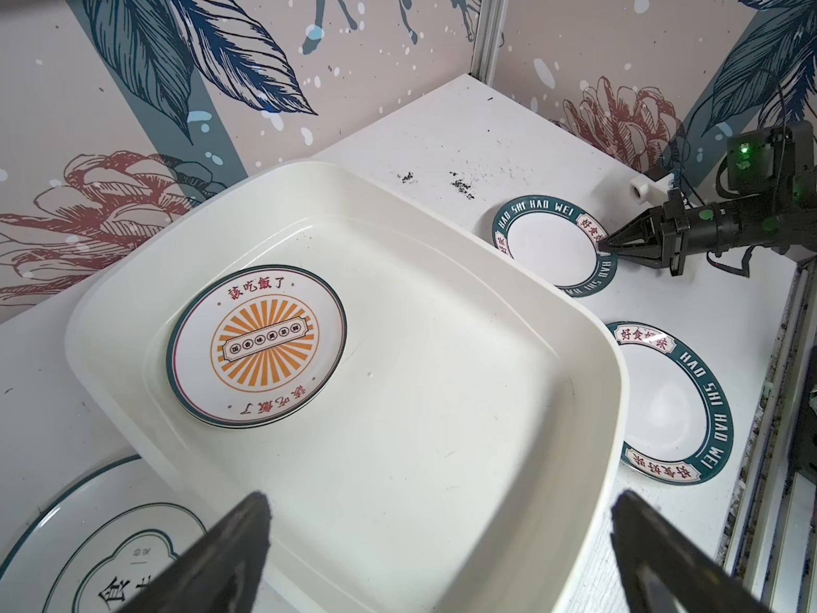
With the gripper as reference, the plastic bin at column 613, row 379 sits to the right.
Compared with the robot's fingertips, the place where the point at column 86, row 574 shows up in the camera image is lower.
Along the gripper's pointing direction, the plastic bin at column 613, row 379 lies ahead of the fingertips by 0.209 m.
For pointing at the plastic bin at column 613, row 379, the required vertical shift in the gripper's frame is down.
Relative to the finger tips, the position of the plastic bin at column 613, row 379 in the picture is higher.
